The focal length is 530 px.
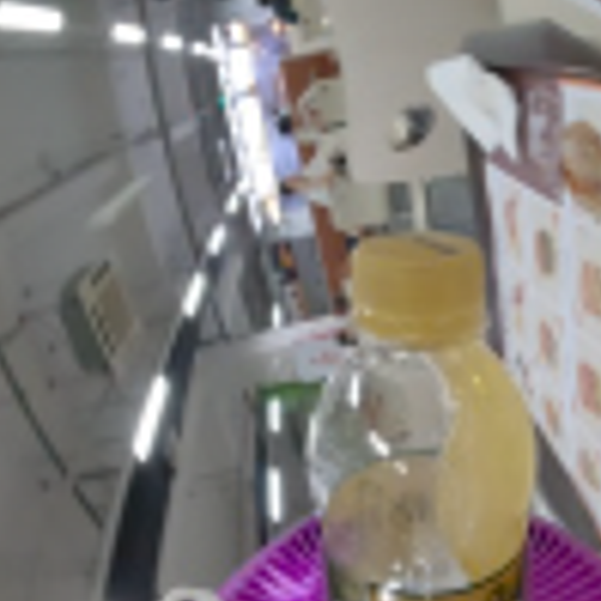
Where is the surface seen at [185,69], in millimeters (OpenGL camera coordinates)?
(-1930, 3471, -7484)

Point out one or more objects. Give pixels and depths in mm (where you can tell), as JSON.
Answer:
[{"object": "clear bottle", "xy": [421, 458]}, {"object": "printed menu sheet", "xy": [579, 227], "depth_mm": 313}]

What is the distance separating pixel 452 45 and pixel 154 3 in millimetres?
7758

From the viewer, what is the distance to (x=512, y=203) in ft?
1.403

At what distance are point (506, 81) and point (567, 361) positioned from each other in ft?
0.764

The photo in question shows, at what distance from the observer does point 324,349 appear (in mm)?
7771

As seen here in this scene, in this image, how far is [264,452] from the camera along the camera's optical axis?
26.712ft

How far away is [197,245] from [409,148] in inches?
291.72

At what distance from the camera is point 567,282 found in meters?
0.351

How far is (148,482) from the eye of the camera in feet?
13.656

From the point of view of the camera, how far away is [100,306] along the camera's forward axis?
4.288 meters

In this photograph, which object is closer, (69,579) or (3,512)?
(3,512)

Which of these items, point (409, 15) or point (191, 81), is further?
point (191, 81)

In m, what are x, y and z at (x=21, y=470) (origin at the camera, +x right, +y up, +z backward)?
(-2.082, -1.152, -3.256)

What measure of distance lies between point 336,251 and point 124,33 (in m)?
4.037

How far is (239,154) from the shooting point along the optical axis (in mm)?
7918

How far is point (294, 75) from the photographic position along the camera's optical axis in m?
6.349

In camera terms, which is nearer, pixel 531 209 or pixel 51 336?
pixel 531 209
